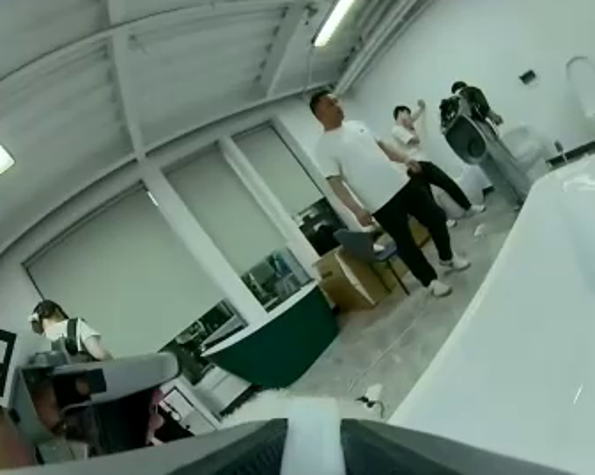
Operator: Does the surface at (484, 247) lie beyond 1 m of the camera?
Robot: yes
Operator: Does the surface at (257, 365) lie beyond 4.5 m of the camera?
Robot: no
Operator: Does the surface at (378, 70) lie beyond 6 m of the camera?
Robot: no
Operator: Does the surface at (363, 236) lie beyond 3.6 m of the camera?
Robot: no
Operator: Does the surface at (84, 289) lie beyond 3.8 m of the camera?
Robot: no
Operator: Does the surface at (363, 252) lie beyond 4 m of the camera?
Robot: no
